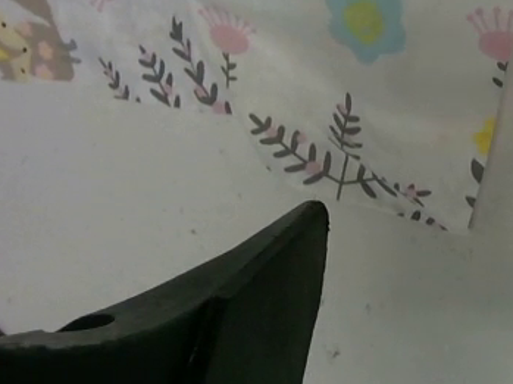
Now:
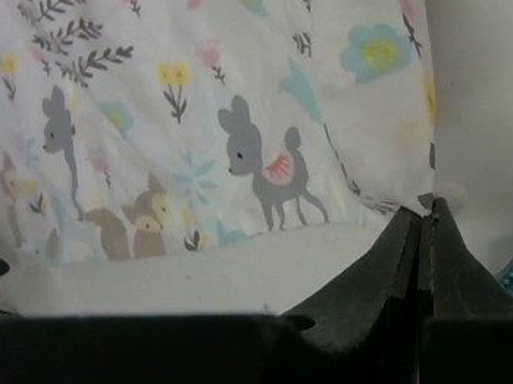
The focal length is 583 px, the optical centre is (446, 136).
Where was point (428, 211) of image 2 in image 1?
on the gripper
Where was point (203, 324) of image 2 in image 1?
on the gripper
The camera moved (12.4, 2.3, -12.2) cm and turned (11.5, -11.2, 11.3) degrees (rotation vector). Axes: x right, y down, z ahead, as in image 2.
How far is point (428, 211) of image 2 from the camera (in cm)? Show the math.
In image 1: it moves with the camera, so can't triangulate
Depth ≈ 13.6 cm
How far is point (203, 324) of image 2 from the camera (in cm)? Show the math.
In image 1: it moves with the camera, so can't triangulate
Depth ≈ 3.4 cm
